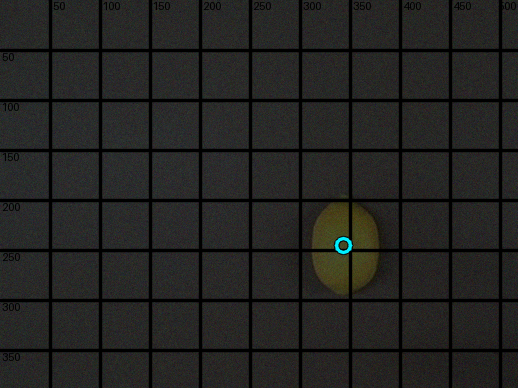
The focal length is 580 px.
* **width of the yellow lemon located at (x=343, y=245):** 6.2 cm
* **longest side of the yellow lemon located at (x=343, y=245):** 9.3 cm
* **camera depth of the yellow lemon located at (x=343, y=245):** 51.6 cm
